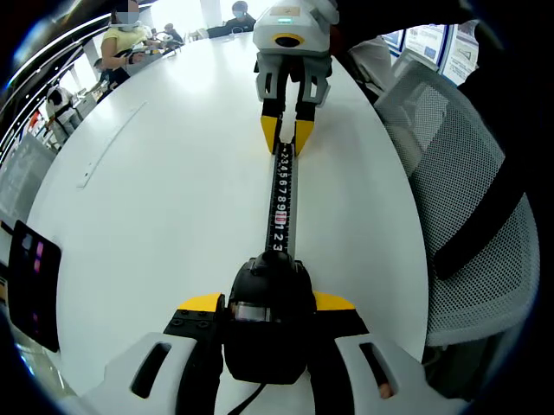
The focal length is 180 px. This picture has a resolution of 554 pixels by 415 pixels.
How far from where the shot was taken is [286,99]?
0.982 ft

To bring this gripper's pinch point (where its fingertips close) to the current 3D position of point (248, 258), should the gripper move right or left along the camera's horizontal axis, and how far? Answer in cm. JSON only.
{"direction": "left", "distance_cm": 2.5}

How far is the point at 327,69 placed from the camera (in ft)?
0.509

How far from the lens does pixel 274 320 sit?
0.247 ft

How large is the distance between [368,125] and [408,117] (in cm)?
9.3

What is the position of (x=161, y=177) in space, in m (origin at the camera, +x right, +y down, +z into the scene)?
(-0.152, -0.045, 0.218)

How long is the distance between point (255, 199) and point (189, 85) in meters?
0.428

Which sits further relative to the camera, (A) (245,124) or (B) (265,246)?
(A) (245,124)

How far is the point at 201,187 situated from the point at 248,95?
0.232 meters

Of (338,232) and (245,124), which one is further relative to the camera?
(245,124)

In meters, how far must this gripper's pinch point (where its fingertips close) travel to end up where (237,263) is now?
0.062

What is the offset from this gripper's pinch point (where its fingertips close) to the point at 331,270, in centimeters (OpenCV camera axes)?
(5.2, -0.2, 4.4)

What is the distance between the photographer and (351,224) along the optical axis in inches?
7.16

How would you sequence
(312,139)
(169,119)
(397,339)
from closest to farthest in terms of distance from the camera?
1. (397,339)
2. (312,139)
3. (169,119)

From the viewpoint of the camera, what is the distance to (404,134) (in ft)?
0.823

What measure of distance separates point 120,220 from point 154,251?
85 mm

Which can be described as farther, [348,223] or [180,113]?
[180,113]

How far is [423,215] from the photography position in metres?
0.200

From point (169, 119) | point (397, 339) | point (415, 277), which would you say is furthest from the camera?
point (169, 119)

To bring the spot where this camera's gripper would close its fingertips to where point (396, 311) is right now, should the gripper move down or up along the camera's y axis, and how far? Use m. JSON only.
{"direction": "down", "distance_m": 0.049}

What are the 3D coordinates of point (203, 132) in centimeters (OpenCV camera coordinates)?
(-10.7, -12.3, 25.8)

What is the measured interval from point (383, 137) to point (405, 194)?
0.381 ft

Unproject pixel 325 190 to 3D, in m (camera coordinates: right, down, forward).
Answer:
(0.061, -0.022, 0.201)

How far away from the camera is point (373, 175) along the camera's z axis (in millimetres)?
213

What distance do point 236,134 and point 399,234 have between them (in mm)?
257

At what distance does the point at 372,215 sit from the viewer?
7.35 inches

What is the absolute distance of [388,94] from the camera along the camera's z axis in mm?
252
